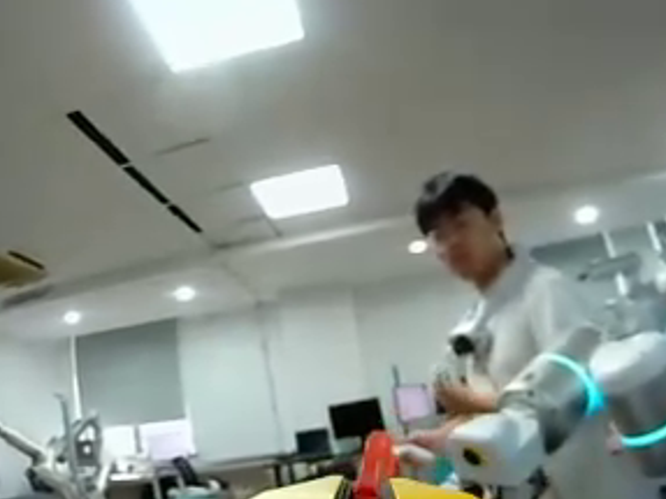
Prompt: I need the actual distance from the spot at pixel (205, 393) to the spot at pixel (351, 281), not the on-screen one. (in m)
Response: 2.05

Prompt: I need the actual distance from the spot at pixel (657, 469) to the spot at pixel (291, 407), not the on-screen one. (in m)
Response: 4.89

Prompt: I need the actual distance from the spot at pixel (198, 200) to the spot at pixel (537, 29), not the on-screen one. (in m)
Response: 2.33

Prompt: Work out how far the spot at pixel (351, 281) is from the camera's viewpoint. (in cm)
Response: 527

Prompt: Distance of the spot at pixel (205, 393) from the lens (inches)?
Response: 205

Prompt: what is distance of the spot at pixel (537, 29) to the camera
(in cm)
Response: 207

